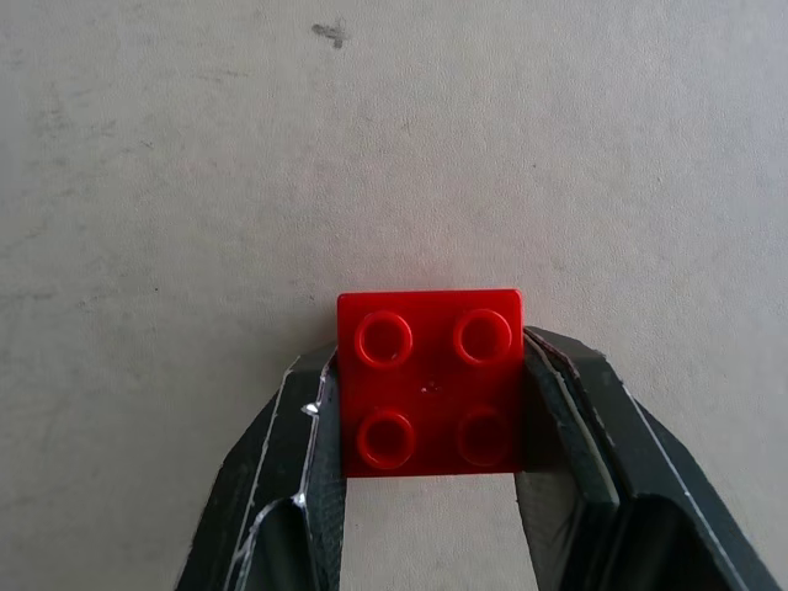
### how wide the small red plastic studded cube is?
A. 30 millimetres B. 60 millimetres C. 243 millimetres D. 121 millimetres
A.

